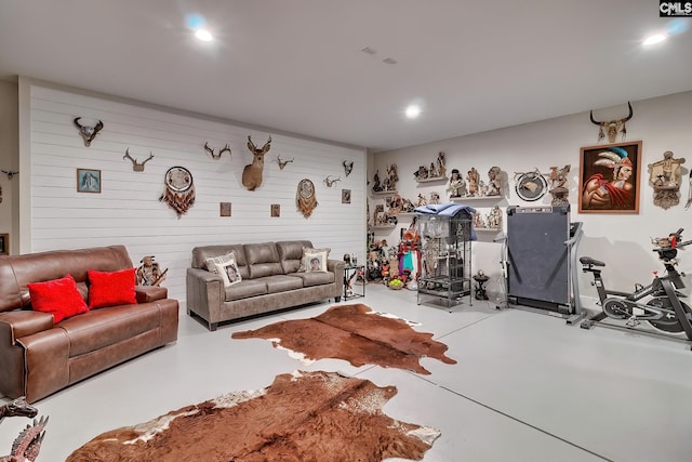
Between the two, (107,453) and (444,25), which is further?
(444,25)

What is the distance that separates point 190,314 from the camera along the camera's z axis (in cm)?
480

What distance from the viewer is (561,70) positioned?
3.54 m

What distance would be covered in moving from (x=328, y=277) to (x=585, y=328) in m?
3.57

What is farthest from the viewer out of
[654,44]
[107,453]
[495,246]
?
[495,246]

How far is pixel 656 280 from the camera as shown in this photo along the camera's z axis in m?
3.91

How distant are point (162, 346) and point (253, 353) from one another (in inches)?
41.4

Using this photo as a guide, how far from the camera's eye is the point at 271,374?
3008mm

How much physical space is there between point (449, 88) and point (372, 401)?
11.5 feet

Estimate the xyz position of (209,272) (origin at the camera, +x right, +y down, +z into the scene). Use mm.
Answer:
(-1869, 561, 4590)

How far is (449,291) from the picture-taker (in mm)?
5199

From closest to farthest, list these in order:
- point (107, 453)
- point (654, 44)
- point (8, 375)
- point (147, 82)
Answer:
point (107, 453) < point (8, 375) < point (654, 44) < point (147, 82)

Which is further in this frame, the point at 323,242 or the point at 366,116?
the point at 323,242

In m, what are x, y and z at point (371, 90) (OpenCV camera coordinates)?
(0.31, -1.73, 4.14)

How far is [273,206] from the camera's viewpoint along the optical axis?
604 centimetres

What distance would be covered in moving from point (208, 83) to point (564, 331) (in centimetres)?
527

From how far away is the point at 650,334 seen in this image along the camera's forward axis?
3971mm

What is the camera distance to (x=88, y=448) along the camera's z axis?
2.06 m

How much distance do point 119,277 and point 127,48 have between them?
2.28m

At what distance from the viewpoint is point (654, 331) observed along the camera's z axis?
13.2 ft

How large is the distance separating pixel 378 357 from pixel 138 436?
205 centimetres

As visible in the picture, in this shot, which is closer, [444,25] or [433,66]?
[444,25]

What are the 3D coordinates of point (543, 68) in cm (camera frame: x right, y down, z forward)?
(205, -169, 349)
